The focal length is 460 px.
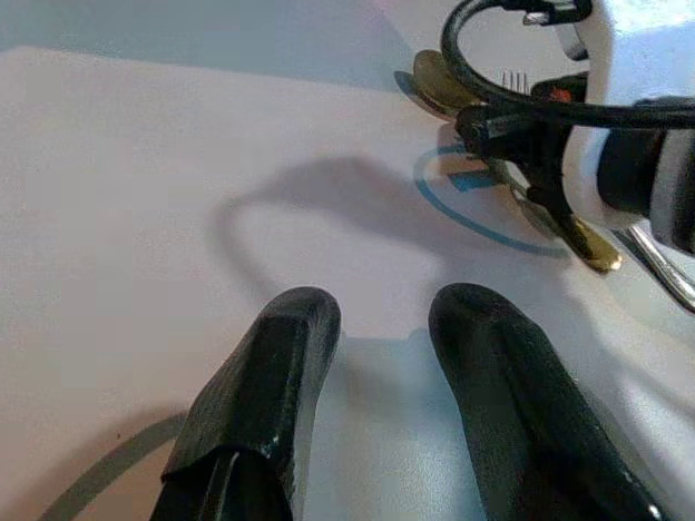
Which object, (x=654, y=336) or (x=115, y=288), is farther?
(x=654, y=336)

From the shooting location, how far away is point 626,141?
0.148 m

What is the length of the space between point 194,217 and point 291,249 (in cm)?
3.5

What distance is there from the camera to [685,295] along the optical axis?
0.201 metres

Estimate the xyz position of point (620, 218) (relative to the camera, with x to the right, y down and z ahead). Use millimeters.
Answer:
(102, -16, 168)

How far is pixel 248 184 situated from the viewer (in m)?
0.177

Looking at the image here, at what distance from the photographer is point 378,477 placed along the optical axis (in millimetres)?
98

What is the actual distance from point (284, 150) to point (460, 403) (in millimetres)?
143

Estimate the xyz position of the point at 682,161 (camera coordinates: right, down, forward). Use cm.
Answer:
(10.2, -3.0, 13.7)

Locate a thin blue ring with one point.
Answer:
(481, 207)

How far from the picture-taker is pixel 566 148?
0.545 ft

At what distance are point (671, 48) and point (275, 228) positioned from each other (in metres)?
0.139

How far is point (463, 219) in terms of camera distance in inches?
8.03

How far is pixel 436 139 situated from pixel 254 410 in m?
0.207

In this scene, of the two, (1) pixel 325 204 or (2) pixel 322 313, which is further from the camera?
(1) pixel 325 204

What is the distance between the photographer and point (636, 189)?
15.2 cm

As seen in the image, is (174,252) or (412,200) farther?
(412,200)

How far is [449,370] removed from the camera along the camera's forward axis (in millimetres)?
92
